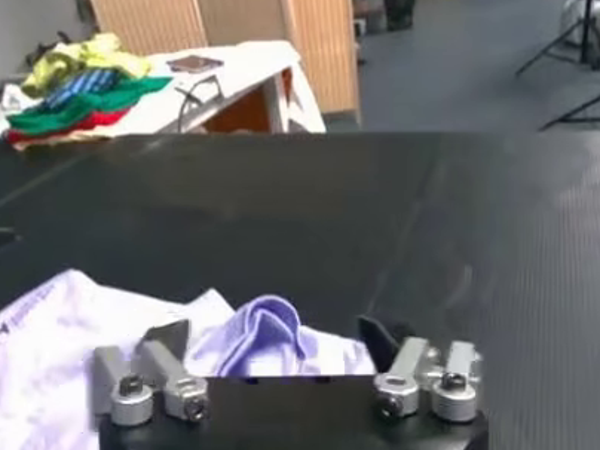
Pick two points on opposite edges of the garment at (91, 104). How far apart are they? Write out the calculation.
Actual size ≈ 31.0 cm
Edge pixels: (14, 129), (169, 81)
Size in the image = √((169 − 14)² + (129 − 81)²) = 162 px
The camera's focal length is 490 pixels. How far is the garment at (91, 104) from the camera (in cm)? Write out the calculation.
Depth = focal length × actual size / size in the image = 490 × 31.0 / 162 = 93.8 cm
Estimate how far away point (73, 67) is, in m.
0.870
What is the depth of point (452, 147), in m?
0.484
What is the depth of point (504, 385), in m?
0.247
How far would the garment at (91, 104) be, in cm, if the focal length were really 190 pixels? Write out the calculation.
Depth = focal length × actual size / size in the image = 190 × 31.0 / 162 = 36.4 cm
